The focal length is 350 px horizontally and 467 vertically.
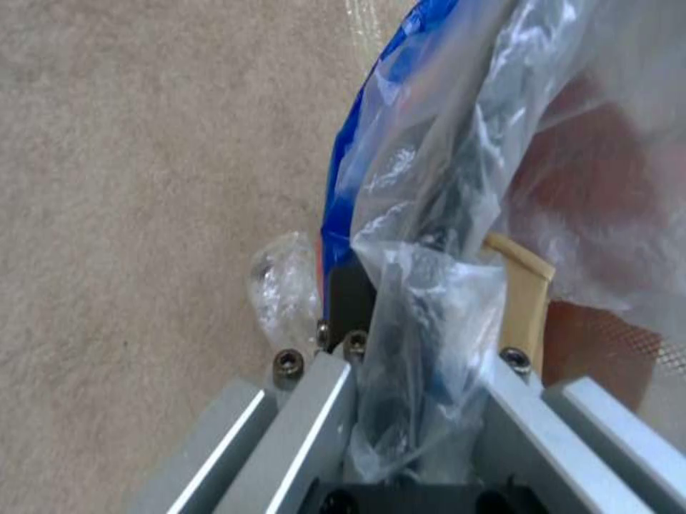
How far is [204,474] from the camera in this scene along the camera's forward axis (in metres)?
0.065

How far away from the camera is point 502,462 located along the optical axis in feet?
0.252

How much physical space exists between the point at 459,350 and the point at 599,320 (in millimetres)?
160

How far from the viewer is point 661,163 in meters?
0.150

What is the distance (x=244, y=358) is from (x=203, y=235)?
0.339ft

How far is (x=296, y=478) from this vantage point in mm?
65

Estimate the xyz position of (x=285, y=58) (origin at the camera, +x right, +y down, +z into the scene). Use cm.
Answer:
(-6.6, -17.1, 40.0)

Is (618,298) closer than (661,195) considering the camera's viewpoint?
No

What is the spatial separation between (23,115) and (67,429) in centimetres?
21.3

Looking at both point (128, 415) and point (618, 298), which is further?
point (128, 415)

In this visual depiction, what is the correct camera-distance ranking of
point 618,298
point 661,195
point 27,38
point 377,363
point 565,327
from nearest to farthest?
point 377,363 → point 661,195 → point 618,298 → point 565,327 → point 27,38

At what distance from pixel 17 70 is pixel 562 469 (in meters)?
0.439

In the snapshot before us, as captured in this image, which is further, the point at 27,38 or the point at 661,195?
the point at 27,38

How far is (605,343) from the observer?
0.622 ft

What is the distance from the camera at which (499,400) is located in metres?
0.076

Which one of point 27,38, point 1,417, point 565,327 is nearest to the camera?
point 565,327

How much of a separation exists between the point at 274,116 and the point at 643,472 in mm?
382

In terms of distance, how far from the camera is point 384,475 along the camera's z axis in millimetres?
83

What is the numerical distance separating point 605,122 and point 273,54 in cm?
33.7

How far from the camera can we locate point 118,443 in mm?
315

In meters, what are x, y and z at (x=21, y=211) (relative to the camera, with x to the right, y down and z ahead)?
(-0.281, -0.029, 0.302)

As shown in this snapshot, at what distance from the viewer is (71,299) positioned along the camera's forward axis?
1.016ft

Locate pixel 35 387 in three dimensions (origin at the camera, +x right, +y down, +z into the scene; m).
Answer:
(-0.265, 0.086, 0.296)
